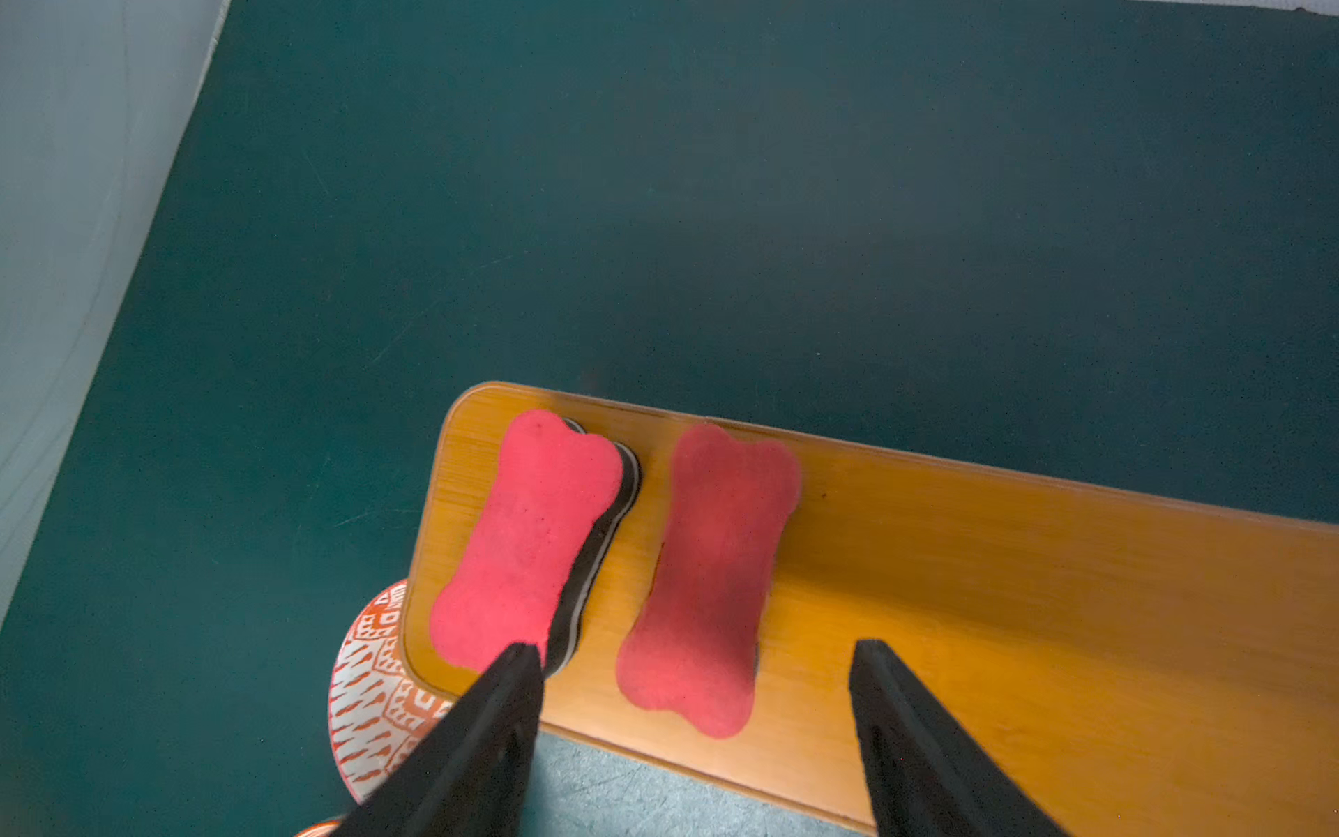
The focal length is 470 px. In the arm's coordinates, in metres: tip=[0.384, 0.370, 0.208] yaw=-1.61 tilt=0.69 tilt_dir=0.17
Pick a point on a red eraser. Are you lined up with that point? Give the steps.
Red eraser: pixel (685, 667)
Going straight down, the gripper lands at: (713, 650)
Gap right in the image ≈ -0.007 m
Gap up in the image ≈ -0.004 m
Image right, in the arm's axes = (cos(yaw), sin(yaw)) = (cos(-1.61), sin(-1.61)) = (-0.039, -0.999)
Image up, in the arm's axes = (-sin(yaw), cos(yaw)) = (0.999, -0.039)
Move = gap right × image right + gap up × image up = -0.007 × (-0.039, -0.999) + (-0.004) × (0.999, -0.039) = (-0.004, 0.007) m
Goal = tip + move = (0.384, 0.370) + (-0.004, 0.007) = (0.380, 0.377) m
Length of the move = √((-0.004)² + 0.007²) = 0.008 m
Lined up (within 0.02 m)? 0.008 < 0.02, so yes
